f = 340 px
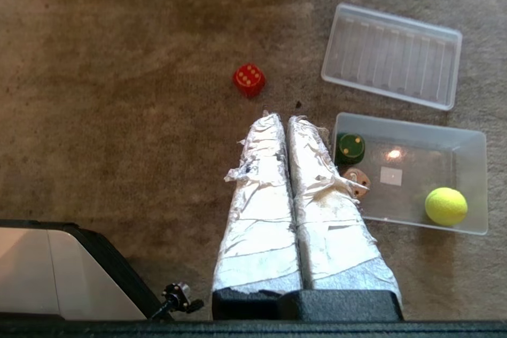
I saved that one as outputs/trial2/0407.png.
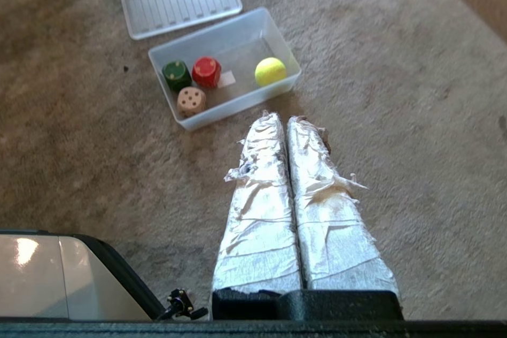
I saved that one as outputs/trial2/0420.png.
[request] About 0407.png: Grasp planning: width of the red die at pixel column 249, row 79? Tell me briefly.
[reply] Approximately 2.5 inches.
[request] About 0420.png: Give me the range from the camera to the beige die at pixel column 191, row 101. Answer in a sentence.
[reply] The camera is 27.1 inches from the beige die at pixel column 191, row 101.
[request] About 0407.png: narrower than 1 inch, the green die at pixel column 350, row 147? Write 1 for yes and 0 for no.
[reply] 0
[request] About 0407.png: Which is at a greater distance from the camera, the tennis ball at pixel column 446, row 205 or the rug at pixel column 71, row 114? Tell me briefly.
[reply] The farther one is the rug.
